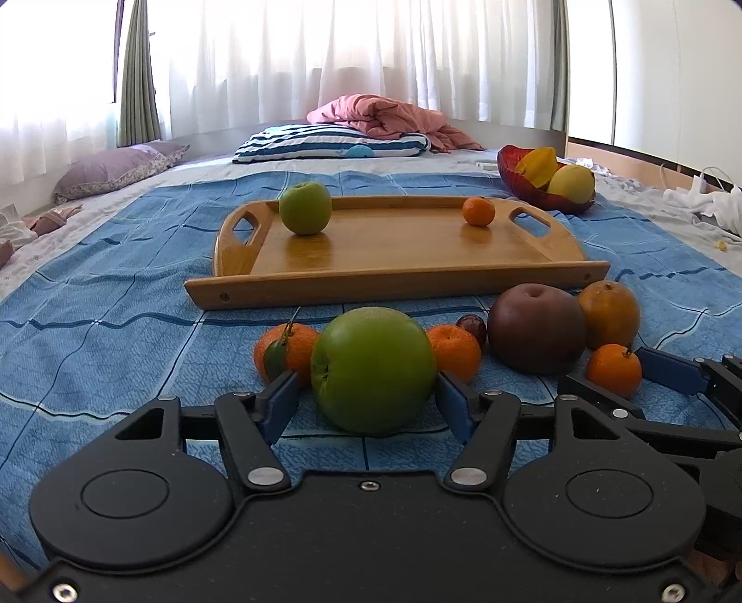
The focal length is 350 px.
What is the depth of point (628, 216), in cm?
50.7
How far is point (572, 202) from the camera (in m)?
0.526
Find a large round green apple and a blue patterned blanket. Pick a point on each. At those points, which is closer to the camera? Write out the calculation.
Large round green apple: pixel (373, 368), depth: about 13.4 cm
Blue patterned blanket: pixel (116, 324), depth: about 22.6 cm
Compare the depths: 13.4 < 22.6
Answer: large round green apple
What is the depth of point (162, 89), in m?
1.311
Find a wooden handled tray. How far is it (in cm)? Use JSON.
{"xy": [394, 283], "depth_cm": 25.6}
